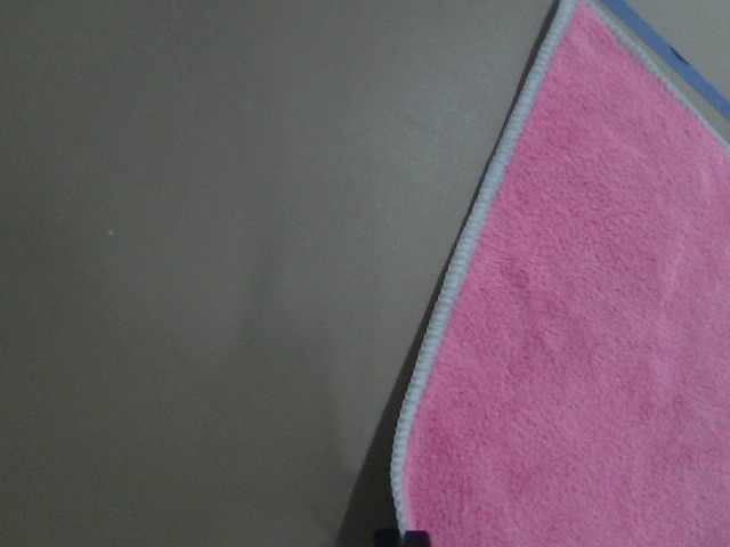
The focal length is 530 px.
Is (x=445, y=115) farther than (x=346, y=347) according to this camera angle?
Yes

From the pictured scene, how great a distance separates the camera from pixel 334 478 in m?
0.162

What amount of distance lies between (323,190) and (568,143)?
10.8cm

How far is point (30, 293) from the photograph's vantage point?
132mm

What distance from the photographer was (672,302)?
0.229 meters

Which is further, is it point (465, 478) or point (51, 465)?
point (465, 478)

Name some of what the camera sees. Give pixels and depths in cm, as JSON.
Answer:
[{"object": "towel", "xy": [582, 331], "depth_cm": 20.5}]

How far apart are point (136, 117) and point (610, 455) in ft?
0.667

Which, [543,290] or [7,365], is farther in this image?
[543,290]

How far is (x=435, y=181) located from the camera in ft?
0.614

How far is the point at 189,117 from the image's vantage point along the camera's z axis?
6.00 inches

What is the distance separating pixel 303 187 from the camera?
16.6 centimetres

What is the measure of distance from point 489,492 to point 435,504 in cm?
2.1

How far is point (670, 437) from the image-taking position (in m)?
0.221

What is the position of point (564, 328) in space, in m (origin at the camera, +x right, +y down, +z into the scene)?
(0.076, 0.020, 0.201)

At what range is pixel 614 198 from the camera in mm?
220

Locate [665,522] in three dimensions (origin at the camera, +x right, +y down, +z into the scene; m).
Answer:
(0.123, 0.101, 0.215)

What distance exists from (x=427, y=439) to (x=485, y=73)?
136 mm
